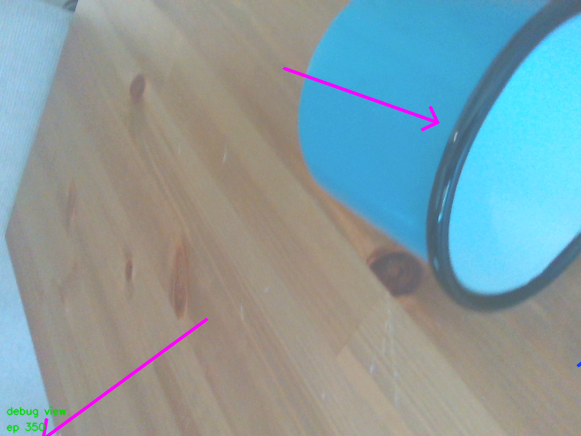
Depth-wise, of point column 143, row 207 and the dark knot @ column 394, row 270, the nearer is the dark knot @ column 394, row 270.
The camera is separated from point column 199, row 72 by 38.9 cm.
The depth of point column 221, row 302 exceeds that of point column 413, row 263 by 10.1 cm.
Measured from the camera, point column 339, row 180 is 18.8 cm away.
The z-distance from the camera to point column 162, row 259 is 40.5 cm.
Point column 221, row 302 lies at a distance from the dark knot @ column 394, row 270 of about 13.4 cm.
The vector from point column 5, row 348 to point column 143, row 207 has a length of 49.9 cm.
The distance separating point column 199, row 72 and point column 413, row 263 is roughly 22.3 cm.
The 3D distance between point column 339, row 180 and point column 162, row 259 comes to 24.8 cm.
